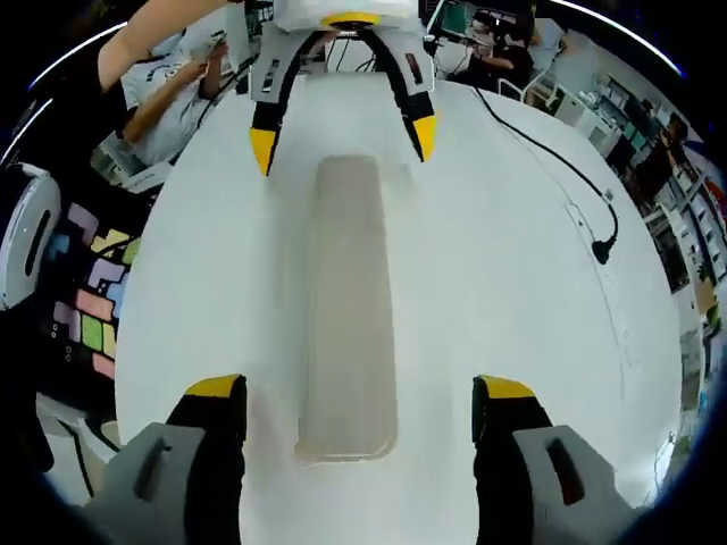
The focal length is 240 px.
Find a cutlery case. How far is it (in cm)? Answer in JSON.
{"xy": [349, 307], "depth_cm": 16.9}
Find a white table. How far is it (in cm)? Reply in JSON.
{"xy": [501, 262], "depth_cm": 19.8}
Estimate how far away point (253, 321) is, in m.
0.16
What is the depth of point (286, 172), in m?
0.24
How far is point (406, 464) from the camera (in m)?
0.12
